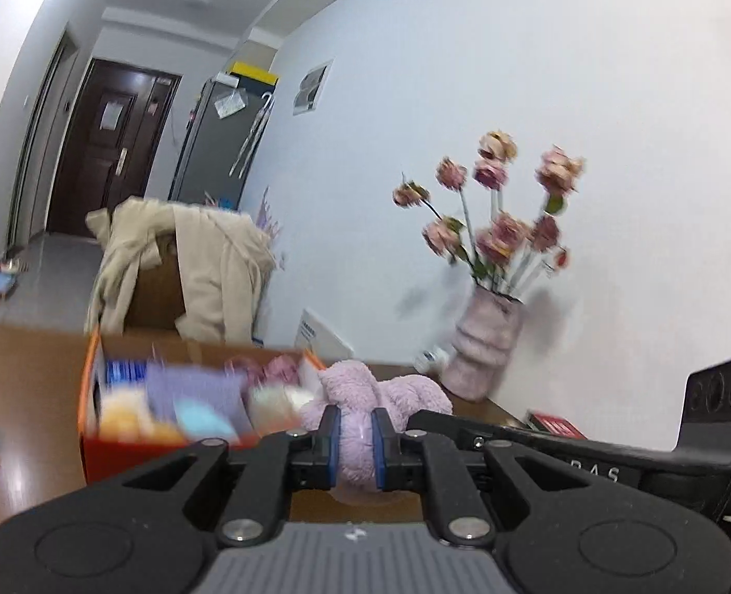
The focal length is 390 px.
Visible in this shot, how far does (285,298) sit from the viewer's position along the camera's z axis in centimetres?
191.6

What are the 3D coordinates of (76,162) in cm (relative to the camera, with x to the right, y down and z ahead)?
(-331.7, -161.6, 336.5)

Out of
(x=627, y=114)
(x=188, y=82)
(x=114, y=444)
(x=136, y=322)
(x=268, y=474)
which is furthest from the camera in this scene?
(x=188, y=82)

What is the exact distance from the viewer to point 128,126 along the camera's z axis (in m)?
3.57

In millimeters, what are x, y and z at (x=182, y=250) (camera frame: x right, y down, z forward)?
(-536, -143, 1045)

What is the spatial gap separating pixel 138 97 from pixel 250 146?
216.3cm

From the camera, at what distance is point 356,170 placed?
60.86 inches

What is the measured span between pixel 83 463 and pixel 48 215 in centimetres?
478.3

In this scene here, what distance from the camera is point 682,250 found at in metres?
0.55

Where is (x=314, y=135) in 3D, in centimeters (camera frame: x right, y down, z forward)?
(-27.0, -87.4, 196.3)

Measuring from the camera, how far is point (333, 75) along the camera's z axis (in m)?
1.93

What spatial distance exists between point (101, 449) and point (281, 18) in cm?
356.9

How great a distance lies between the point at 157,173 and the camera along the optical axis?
12.942 ft

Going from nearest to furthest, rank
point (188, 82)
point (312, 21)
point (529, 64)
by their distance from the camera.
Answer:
point (529, 64) < point (312, 21) < point (188, 82)

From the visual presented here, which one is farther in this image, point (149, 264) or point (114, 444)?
point (149, 264)

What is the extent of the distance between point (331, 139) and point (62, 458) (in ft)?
5.86

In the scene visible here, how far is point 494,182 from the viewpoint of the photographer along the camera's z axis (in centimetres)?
66.5

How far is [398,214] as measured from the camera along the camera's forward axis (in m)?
1.28

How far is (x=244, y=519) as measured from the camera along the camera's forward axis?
58 mm

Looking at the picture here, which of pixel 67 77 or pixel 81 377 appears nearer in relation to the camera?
pixel 81 377

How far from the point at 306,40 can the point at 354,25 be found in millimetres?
809

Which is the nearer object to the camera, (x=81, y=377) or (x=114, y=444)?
(x=114, y=444)

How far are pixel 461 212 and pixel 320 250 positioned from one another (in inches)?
31.25
